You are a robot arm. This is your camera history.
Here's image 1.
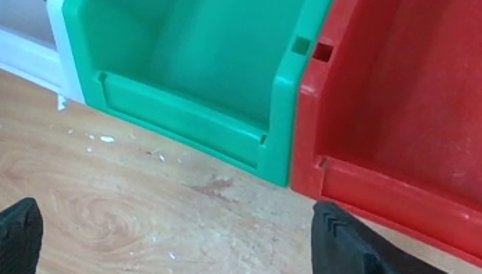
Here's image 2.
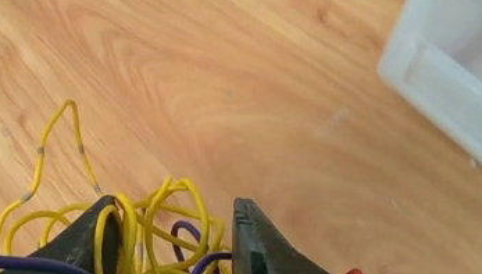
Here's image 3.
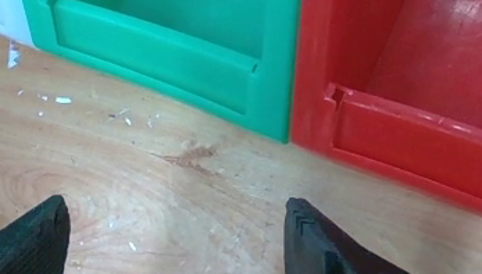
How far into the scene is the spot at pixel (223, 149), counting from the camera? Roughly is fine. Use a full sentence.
The spot at pixel (223, 149) appears at a camera distance of 25 cm.
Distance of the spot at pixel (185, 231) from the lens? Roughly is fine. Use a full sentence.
The spot at pixel (185, 231) lies at roughly 24 cm from the camera.
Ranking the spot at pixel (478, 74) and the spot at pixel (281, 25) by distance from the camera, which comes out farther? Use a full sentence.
Of the spot at pixel (478, 74) and the spot at pixel (281, 25), the camera is farther from the spot at pixel (478, 74).
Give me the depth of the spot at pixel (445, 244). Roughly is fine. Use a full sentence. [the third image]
The distance between the camera and the spot at pixel (445, 244) comes out to 21 cm.
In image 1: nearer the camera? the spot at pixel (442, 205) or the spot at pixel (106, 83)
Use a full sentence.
Of the spot at pixel (442, 205) and the spot at pixel (106, 83), nearest the camera position is the spot at pixel (442, 205).
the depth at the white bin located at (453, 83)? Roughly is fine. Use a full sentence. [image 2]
The depth of the white bin located at (453, 83) is 26 cm.
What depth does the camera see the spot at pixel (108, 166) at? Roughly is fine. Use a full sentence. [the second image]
Measured from the camera, the spot at pixel (108, 166) is 36 cm away.
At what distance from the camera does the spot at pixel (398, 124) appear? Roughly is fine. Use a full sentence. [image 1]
The photo places the spot at pixel (398, 124) at a depth of 30 cm.
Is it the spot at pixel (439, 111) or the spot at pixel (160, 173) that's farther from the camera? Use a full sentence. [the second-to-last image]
Comparing the spot at pixel (439, 111) with the spot at pixel (160, 173), the object at greater depth is the spot at pixel (160, 173).
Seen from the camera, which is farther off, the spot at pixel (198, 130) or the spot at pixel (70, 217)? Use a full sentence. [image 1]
Between the spot at pixel (70, 217) and the spot at pixel (198, 130), the one that lies farther from the camera is the spot at pixel (70, 217).
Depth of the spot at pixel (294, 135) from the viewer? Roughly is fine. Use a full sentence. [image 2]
The distance from the camera to the spot at pixel (294, 135) is 32 cm.
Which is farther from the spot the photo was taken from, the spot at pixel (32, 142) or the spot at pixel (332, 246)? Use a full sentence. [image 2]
From the camera's viewpoint, the farther of the spot at pixel (32, 142) and the spot at pixel (332, 246) is the spot at pixel (32, 142).
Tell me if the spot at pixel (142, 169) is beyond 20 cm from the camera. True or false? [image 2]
true
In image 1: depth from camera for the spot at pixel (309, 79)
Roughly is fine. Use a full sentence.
From where the picture was taken, the spot at pixel (309, 79) is about 23 cm away.
